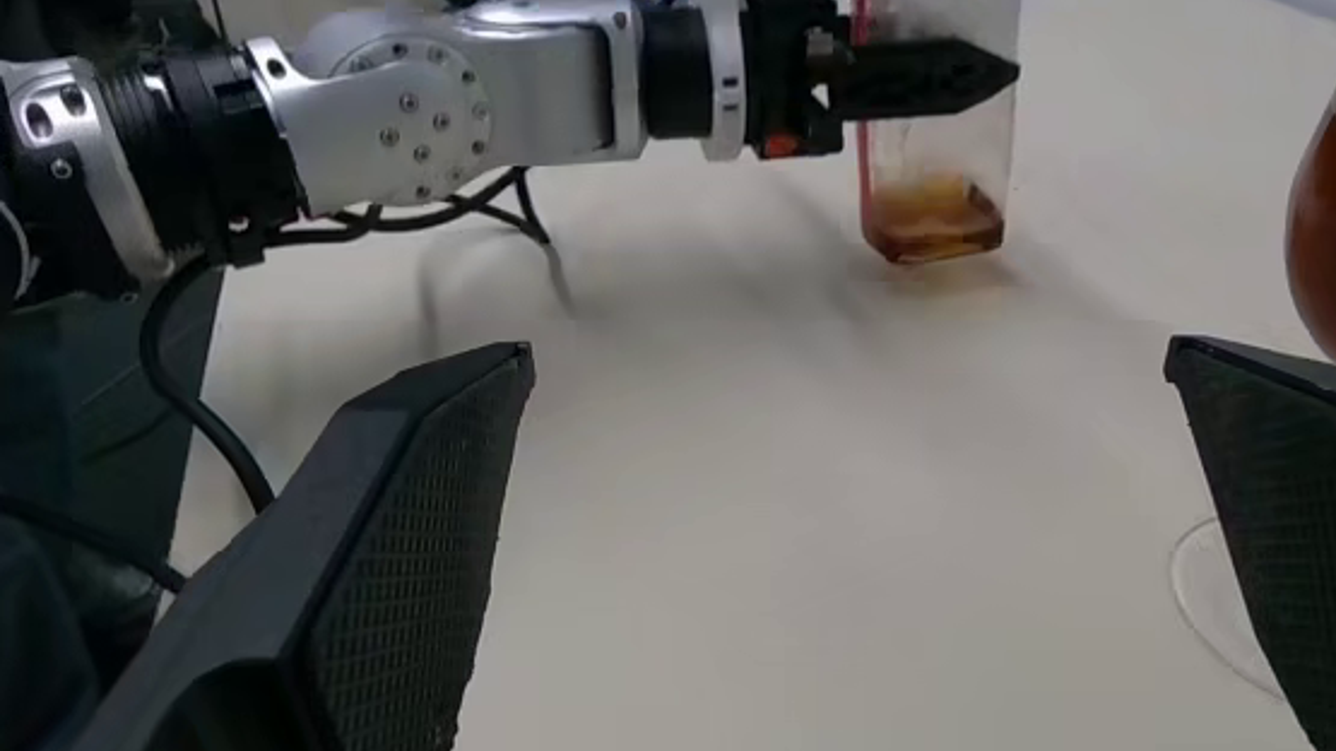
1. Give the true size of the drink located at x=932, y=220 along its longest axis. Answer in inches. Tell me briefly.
Taking its longest dimension, the drink located at x=932, y=220 measures about 2.3 inches.
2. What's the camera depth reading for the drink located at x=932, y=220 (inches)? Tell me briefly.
In camera coordinates, the drink located at x=932, y=220 has a depth of 15.8 inches.
